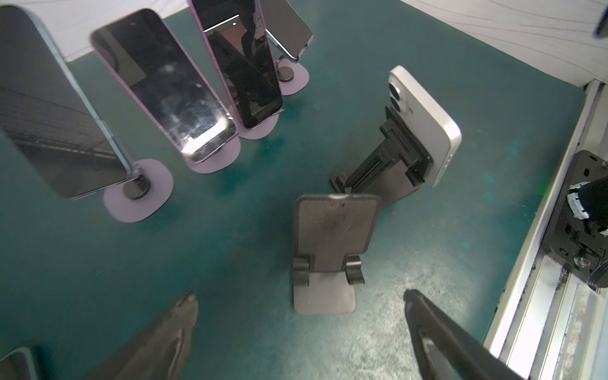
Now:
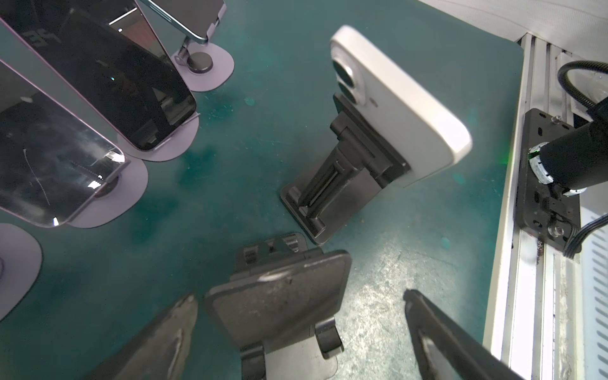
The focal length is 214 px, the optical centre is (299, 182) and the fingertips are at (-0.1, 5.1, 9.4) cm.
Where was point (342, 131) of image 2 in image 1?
[388, 132]
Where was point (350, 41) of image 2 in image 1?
[400, 73]
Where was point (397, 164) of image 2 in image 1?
[424, 158]
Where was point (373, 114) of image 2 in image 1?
[410, 119]
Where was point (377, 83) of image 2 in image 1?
[412, 98]
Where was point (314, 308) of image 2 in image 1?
[351, 240]
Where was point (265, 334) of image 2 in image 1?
[316, 250]
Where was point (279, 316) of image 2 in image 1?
[329, 235]
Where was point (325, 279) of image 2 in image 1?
[362, 213]
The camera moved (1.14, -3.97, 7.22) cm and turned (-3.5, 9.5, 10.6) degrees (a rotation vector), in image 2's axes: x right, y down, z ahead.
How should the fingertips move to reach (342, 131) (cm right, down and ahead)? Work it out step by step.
Same point in image 1: (388, 132)
Lens distortion: small
With the camera's turn undone = (388, 132) rotated by (3.5, -9.5, -10.6) degrees = (339, 109)
Disparity in y = 109 - 131 = -22 px
Pixels from centre = 109 - 182 = -73 px
Depth = (focal length * move down - pixels from centre * move ahead) / disparity = (214 * (-3.97) - (-73) * 7.22) / (-22) = (-849.58 - (-527.06)) / (-22) = -322.52 / (-22) = 14.7 cm
Right of the camera: about 3.0 cm
Down from the camera: about -3.3 cm
From the fingertips = (right, down, depth) - fingertips = (3.0, -3.3, 14.7) - (-0.1, 5.1, 9.4) = (3.1, -8.4, 5.3) cm
If I closed now, would that point be between the fingertips? no
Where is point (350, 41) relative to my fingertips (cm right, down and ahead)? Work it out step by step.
Same point in image 1: (400, 73)
Lens distortion: small, but non-square pixels can throw off triangulation
Depth by eye: about 8.5 cm
Right of the camera: about 2.0 cm
Down from the camera: about -5.3 cm
From the fingertips = (right, down, depth) - fingertips = (2.0, -5.3, 8.5) - (-0.1, 5.1, 9.4) = (2.1, -10.4, -0.9) cm
If I closed now, would that point be between the fingertips? no
